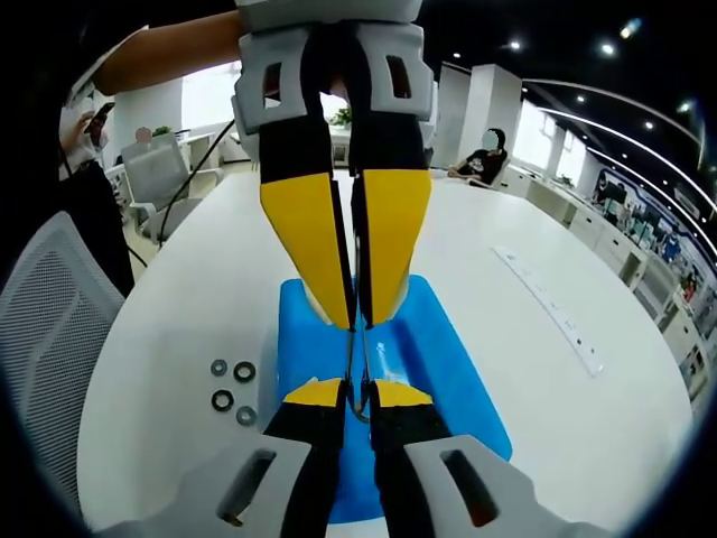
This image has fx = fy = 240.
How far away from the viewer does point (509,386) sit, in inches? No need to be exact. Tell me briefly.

The distance from the camera to point (509,386) is 7 inches.

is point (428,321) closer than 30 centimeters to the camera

Yes

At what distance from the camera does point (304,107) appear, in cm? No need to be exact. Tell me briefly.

Looking through the camera, point (304,107) is about 6 centimeters away.

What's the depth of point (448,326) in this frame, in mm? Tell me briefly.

From the lens, point (448,326) is about 160 millimeters away.

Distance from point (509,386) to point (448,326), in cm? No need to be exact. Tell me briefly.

Measured in 3D, the distance from point (448,326) to point (509,386) is 10 centimeters.

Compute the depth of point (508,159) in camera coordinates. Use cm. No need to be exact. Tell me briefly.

Seen from the camera, point (508,159) lies at a depth of 183 centimeters.

